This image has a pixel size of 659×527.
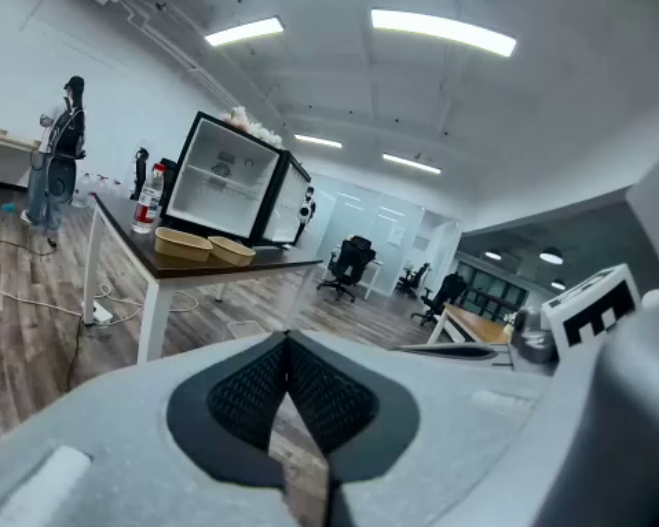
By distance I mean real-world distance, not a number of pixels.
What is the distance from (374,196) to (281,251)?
453.1cm

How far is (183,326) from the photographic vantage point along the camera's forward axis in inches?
48.79

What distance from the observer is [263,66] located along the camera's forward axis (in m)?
2.99

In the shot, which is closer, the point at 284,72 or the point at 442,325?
the point at 442,325

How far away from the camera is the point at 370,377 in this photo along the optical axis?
7.5 cm

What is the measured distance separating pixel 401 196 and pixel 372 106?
7.528 feet

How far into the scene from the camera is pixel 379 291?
5.27 metres

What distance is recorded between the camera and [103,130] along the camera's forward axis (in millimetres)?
1530

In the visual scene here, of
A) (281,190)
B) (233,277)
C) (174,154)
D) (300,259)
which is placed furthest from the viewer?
(174,154)

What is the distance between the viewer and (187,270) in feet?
1.50

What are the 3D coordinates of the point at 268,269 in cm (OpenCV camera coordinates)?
(-25.5, 2.7, 86.1)

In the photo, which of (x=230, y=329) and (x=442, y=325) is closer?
(x=230, y=329)

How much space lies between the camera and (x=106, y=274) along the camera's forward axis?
1.12 meters

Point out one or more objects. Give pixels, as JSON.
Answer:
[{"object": "containers", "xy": [185, 242]}]

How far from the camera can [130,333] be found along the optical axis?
892 mm

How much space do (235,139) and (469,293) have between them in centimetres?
544.2

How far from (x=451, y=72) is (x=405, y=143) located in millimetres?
2283

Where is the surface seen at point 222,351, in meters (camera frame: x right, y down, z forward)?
(-0.046, 0.041, 0.084)
